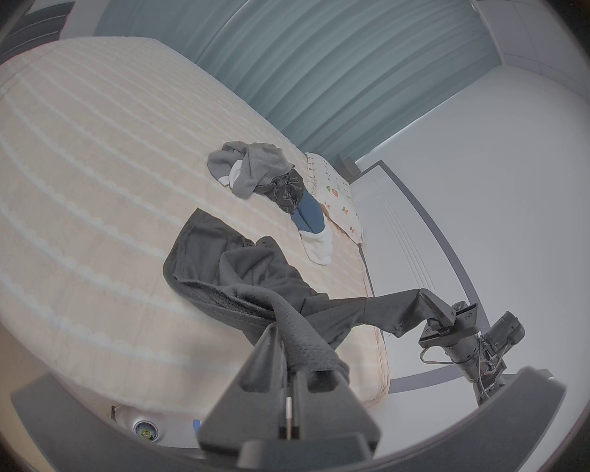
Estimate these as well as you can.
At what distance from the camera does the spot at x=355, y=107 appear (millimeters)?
1254 mm
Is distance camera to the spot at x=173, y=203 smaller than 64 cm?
Yep
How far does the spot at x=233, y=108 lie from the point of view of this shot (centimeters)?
75 cm
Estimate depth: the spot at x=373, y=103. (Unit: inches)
48 in
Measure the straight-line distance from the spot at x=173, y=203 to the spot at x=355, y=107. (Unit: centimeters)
163 cm
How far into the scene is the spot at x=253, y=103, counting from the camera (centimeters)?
123 cm
